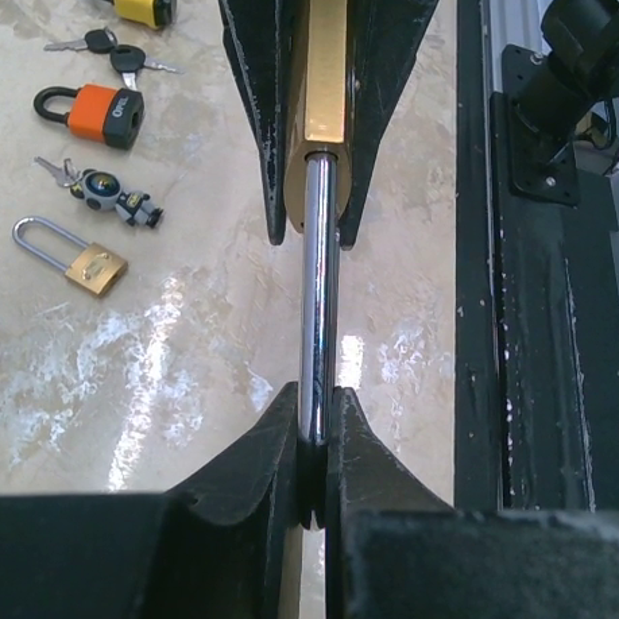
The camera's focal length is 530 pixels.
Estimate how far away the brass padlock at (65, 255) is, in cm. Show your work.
Physical size ≈ 2.6 cm
Endpoints: (57, 269), (77, 236)
Size in pixels = √((77 − 57)² + (269 − 236)²) = 39 px
Depth = focal length × physical size / size in pixels = 530 × 2.6 / 39 = 35.3 cm
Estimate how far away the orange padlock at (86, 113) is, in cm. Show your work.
Physical size ≈ 7.5 cm
Endpoints: (34, 106), (141, 121)
Size in pixels = √((141 − 34)² + (121 − 106)²) = 108 px
Depth = focal length × physical size / size in pixels = 530 × 7.5 / 108 = 36.8 cm
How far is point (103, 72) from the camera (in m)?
0.415
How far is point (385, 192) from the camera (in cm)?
44.4
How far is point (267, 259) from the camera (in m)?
0.387
